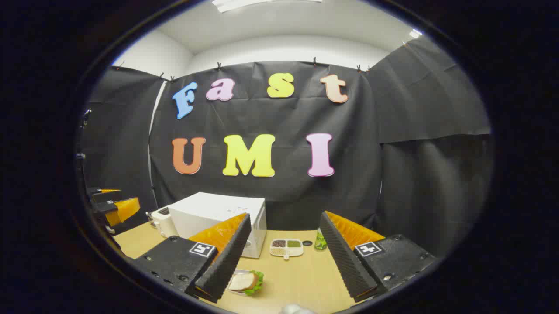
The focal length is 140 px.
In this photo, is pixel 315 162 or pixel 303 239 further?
pixel 315 162

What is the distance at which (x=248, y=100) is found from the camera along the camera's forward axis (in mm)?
923

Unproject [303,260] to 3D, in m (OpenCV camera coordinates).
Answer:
(0.098, 0.499, 0.457)

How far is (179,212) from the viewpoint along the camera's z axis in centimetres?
45.2

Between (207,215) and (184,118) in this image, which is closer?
(207,215)

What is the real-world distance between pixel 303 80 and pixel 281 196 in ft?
3.20

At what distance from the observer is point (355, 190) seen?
2.795 feet

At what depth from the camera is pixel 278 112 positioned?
921 mm

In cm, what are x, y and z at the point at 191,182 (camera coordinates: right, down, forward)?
(-67.7, 19.0, 89.2)

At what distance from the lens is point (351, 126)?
33.68 inches

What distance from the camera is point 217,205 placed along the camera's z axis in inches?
22.95

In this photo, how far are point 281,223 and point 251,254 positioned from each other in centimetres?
46.3

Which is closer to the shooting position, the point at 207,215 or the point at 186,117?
the point at 207,215

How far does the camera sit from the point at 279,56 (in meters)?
0.91

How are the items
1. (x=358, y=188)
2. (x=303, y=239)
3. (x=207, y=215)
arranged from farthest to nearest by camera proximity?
(x=358, y=188) → (x=303, y=239) → (x=207, y=215)

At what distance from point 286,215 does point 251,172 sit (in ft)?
1.33

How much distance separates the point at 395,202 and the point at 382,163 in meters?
0.34

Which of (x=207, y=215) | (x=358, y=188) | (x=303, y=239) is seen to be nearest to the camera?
(x=207, y=215)

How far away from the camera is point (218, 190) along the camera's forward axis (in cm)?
89.7

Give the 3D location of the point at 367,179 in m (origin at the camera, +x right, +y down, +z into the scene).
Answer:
(0.603, 0.151, 0.840)

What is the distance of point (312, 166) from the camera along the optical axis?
0.89m

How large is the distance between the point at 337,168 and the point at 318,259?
0.64 metres

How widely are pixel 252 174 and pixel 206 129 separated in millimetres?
511
